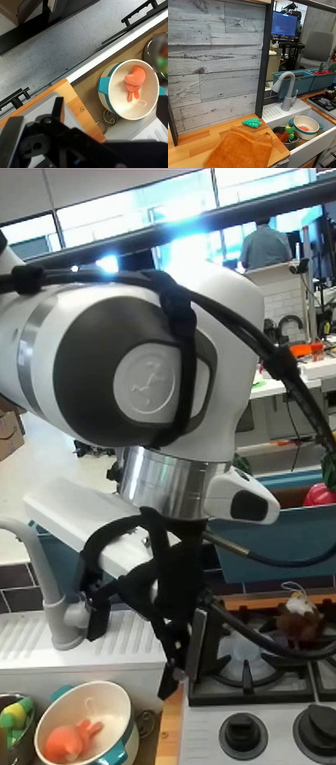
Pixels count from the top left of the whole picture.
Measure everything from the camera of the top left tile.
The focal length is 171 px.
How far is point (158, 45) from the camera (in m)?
0.396
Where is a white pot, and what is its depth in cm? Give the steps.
Position in the image: (119, 93)
Edge pixels: (99, 97), (158, 83)
Span in pixels = sqrt((158 - 99)^2 + (97 - 83)^2) = 61 px
Real span: about 13.8 cm
Depth = focal length * real span / span in pixels = 171 * 13.8 / 61 = 38.7 cm
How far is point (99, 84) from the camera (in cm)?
34.9
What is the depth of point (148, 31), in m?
0.423
